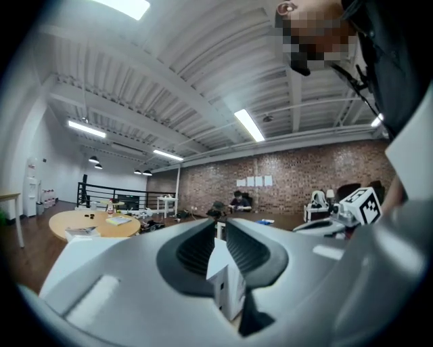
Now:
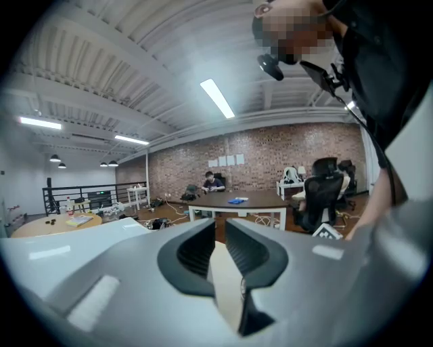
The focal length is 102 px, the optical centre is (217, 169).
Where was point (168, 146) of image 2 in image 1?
[199, 163]
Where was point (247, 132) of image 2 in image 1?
[276, 154]
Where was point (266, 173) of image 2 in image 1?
[294, 196]
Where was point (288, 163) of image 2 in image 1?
[317, 186]
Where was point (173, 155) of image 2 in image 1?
[203, 172]
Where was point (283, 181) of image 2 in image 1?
[311, 206]
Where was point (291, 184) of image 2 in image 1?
[319, 209]
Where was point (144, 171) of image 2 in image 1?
[175, 183]
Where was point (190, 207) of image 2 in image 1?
[219, 223]
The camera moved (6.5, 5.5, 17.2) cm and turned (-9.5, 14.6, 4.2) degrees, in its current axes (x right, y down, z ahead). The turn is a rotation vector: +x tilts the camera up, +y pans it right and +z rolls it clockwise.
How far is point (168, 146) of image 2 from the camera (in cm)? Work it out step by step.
Match in image 1: (199, 163)
Lens distortion: small
Without the rotation = (199, 163) rotated by (9.5, -14.6, -4.2) degrees = (168, 147)
Disparity in y = 147 - 146 = 1 px, too small to triangulate
Depth by eye ≈ 387.7 cm
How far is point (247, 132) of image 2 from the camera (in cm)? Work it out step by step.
Match in image 1: (276, 154)
Lens distortion: small
Without the rotation = (276, 154) rotated by (9.5, -14.6, -4.2) degrees = (245, 135)
Disparity in y = 135 - 132 = 3 px, too small to triangulate
Depth by eye ≈ 290.5 cm
